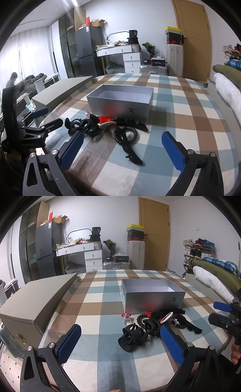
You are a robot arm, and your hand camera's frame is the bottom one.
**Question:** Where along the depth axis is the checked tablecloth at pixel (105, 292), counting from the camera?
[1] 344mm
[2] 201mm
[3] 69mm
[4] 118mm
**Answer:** 1

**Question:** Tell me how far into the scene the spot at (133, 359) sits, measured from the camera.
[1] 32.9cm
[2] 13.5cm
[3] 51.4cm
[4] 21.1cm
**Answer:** 2

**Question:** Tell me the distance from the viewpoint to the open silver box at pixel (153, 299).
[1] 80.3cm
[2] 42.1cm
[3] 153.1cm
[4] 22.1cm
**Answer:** 4

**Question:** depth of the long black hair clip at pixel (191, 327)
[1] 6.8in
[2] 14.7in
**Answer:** 1

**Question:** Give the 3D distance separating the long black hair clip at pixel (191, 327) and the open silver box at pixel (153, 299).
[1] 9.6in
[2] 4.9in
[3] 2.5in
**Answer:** 2

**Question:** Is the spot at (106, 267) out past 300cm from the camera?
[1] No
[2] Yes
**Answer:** 1

